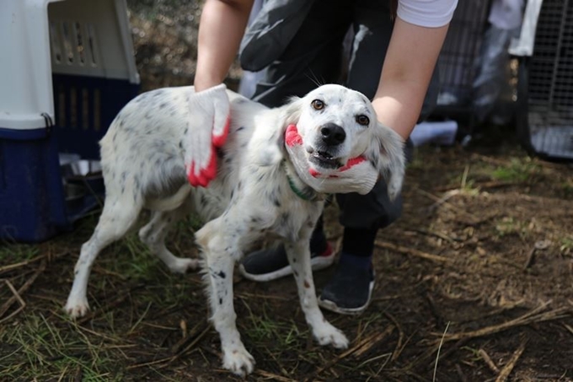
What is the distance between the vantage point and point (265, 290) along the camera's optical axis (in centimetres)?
314

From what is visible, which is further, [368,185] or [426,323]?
[426,323]

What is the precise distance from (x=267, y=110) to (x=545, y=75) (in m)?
2.94

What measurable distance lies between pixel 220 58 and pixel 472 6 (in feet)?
9.55

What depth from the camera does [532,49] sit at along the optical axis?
4.64 metres

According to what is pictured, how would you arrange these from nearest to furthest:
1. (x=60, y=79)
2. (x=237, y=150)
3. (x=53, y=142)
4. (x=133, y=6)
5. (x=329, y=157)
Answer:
(x=329, y=157) → (x=237, y=150) → (x=53, y=142) → (x=60, y=79) → (x=133, y=6)

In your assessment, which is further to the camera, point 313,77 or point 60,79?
point 60,79

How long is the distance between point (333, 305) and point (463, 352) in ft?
1.85

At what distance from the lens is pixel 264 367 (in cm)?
261

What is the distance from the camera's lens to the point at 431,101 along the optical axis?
2738mm

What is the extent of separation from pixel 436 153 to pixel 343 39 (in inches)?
81.9

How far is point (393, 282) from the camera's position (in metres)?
3.25

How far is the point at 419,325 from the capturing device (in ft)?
9.66

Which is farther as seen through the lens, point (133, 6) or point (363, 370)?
point (133, 6)

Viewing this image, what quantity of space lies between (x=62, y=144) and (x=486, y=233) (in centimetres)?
242

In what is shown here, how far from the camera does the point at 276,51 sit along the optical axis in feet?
9.13

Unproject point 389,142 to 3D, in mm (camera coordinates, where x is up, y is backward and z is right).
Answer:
(155, -2244, 332)

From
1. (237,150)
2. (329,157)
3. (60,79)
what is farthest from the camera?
(60,79)

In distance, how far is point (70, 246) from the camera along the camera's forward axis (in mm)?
3352

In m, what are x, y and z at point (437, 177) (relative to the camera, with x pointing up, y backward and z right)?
(0.09, -4.46, 0.97)

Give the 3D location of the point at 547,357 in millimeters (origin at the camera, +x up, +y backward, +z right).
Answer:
(-654, -2730, 1022)

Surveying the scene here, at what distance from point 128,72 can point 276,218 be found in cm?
170

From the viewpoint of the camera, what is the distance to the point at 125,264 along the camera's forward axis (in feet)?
10.7
